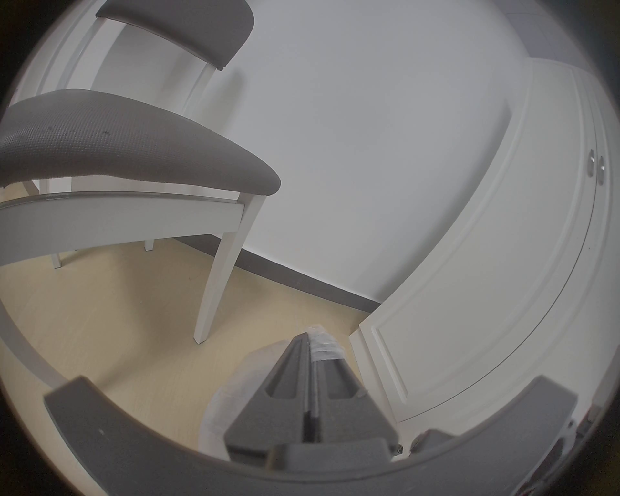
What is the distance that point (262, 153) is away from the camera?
0.476m

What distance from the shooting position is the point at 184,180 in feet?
0.320

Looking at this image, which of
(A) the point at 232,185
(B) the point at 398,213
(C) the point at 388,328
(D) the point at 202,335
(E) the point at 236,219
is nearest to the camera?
(A) the point at 232,185

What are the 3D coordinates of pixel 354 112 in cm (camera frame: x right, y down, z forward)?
(14.7, -44.4, 44.3)

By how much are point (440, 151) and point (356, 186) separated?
0.430 metres

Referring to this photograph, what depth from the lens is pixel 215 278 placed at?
0.259 m

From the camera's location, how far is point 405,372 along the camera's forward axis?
1.287 feet

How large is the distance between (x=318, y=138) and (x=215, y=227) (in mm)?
462

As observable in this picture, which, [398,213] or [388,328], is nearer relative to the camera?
[388,328]

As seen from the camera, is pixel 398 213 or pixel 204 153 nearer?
pixel 204 153

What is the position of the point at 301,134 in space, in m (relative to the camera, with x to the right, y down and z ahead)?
(-0.024, -0.358, 0.464)

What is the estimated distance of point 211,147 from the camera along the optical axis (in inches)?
4.29

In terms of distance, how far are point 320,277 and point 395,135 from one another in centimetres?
65.8

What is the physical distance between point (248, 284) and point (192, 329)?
28.5cm

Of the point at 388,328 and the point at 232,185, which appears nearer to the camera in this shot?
the point at 232,185

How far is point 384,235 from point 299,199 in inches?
15.85

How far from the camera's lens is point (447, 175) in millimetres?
586

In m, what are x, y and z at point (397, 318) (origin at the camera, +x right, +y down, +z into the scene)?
(0.306, 0.245, 0.513)

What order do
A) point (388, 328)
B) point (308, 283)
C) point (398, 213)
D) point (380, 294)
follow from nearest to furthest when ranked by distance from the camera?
point (388, 328), point (398, 213), point (308, 283), point (380, 294)

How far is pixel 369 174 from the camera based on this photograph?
557 mm

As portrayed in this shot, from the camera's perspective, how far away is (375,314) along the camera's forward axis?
23.73 inches

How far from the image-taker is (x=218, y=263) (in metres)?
0.248

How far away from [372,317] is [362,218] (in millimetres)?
398
